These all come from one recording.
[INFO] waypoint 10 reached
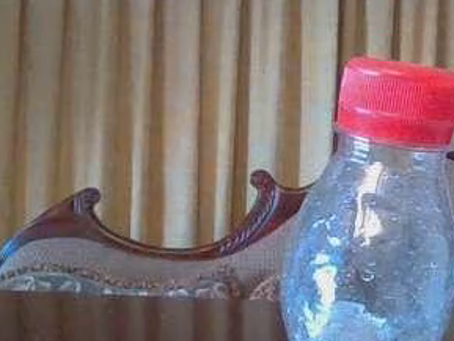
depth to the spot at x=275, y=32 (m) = 2.51
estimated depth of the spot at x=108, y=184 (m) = 2.58
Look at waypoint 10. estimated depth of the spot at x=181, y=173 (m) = 2.55
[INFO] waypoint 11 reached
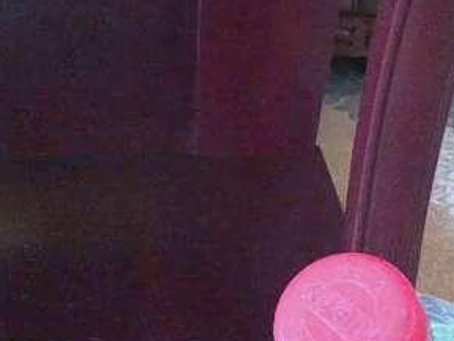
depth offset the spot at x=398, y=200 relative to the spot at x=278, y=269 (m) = -0.22
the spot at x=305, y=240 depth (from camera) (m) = 0.78
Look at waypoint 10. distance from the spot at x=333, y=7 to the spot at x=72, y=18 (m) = 1.04
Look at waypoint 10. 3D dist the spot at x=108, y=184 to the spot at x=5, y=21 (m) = 0.77
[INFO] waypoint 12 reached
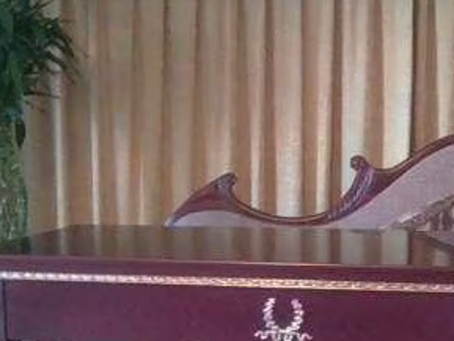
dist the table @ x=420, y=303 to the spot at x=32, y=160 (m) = 2.84
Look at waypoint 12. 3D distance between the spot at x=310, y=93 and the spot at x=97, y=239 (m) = 2.00
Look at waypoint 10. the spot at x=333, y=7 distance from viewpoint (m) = 2.45
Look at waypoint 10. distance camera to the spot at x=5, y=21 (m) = 2.65
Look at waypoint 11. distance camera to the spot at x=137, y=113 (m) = 0.86
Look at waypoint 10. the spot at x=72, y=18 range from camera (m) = 2.62
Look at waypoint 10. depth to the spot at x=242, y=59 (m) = 2.53
